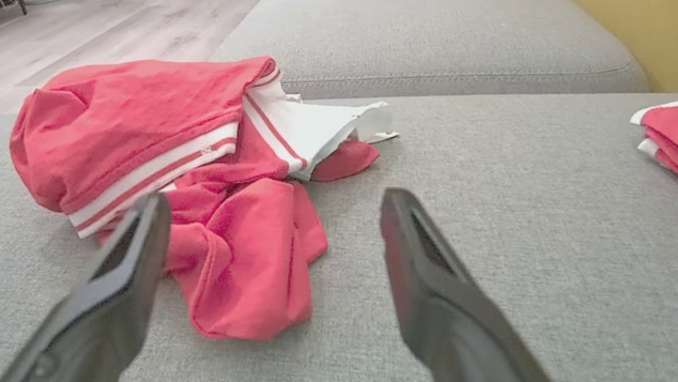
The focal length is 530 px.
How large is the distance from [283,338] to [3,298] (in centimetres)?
15.0

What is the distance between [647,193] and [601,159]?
0.040 metres

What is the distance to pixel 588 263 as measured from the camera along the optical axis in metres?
0.272

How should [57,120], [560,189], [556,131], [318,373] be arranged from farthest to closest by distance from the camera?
[556,131]
[560,189]
[57,120]
[318,373]

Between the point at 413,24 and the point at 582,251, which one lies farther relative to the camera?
the point at 413,24

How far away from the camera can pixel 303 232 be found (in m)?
0.278

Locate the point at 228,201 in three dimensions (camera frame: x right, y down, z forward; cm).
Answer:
(-5.3, 0.5, 24.7)

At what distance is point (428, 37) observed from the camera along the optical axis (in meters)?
0.677

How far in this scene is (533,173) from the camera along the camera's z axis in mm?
341

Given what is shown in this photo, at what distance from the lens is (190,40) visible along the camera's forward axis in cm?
206.0

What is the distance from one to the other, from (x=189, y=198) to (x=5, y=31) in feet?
9.325

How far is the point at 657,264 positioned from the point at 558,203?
5.7 centimetres

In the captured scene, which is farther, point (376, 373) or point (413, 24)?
point (413, 24)

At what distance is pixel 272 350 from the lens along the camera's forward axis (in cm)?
22.7

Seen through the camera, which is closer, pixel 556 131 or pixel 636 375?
pixel 636 375

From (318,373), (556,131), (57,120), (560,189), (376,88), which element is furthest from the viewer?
(376,88)

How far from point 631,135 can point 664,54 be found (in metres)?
0.349

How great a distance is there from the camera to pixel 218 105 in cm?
28.0

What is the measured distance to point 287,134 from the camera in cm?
29.3

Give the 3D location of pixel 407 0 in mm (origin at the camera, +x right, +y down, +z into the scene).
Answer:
(103, -287, 801)

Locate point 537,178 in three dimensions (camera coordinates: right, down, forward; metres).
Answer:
(0.118, -0.008, 0.336)

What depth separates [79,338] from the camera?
79 mm

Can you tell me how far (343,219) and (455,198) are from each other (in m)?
0.068
